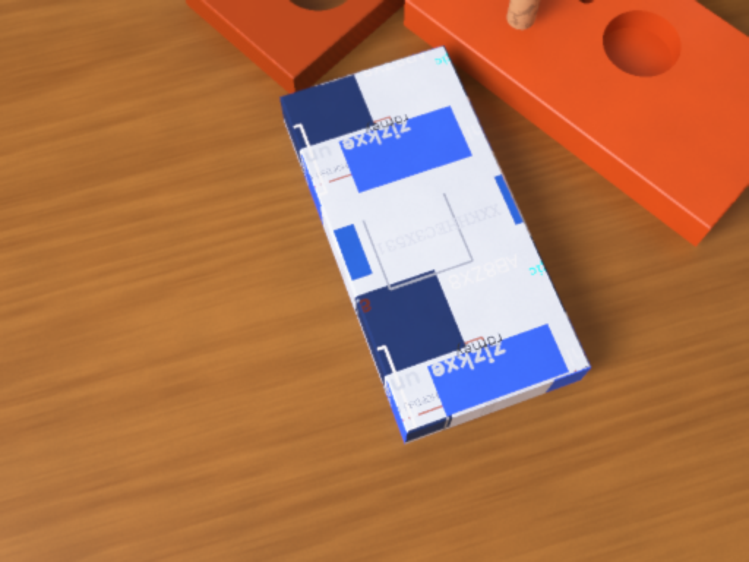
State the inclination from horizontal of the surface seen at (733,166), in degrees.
0 deg

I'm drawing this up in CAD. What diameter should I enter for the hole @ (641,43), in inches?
1 in

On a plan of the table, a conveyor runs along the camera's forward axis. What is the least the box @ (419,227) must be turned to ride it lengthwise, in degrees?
20 deg

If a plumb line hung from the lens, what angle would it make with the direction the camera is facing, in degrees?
20 deg

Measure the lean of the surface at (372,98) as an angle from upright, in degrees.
90 deg

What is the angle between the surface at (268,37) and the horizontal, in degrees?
0 deg

